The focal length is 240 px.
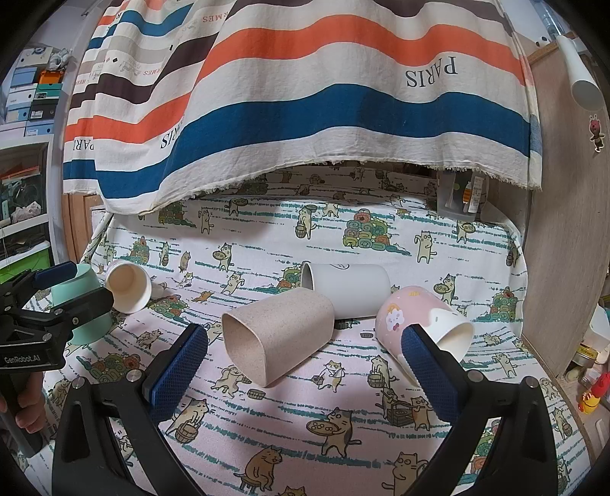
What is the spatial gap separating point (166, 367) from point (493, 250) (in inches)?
17.67

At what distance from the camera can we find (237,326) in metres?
0.223

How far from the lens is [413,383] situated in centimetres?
20.3

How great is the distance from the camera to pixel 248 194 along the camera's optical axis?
43.7 cm

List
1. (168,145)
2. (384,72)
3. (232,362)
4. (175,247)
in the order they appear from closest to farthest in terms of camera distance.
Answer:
(232,362), (384,72), (168,145), (175,247)

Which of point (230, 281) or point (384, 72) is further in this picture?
point (230, 281)

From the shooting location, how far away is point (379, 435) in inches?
5.69

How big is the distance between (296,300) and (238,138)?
221mm

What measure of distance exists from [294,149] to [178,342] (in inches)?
12.42

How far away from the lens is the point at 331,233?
0.369m

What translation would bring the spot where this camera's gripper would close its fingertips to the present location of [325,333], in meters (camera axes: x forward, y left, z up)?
(0.114, -0.021, -0.045)

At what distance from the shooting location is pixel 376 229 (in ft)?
1.156

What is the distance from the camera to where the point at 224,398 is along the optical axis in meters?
0.177

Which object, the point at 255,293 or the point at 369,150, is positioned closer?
the point at 369,150

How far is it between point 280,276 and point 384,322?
0.212 m

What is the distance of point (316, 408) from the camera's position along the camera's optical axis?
176mm

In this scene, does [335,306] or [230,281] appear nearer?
[335,306]

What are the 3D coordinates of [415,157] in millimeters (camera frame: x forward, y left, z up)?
(336, -185, 167)

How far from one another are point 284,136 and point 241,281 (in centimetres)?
25.4

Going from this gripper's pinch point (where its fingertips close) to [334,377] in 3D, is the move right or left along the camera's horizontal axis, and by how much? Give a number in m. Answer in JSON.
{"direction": "right", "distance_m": 0.029}

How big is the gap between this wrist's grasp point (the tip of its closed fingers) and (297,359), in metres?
0.107

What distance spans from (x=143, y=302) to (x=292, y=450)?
0.306 m

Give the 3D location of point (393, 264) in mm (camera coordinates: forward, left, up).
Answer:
(353, -140, -11)

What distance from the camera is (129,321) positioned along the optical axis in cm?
26.1

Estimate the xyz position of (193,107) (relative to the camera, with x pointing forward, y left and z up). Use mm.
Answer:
(269, 167, 225)

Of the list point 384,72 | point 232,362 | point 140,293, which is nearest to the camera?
point 232,362

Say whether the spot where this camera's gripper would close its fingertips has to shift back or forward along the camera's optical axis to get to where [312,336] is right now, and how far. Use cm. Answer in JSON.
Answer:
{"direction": "forward", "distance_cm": 9.6}
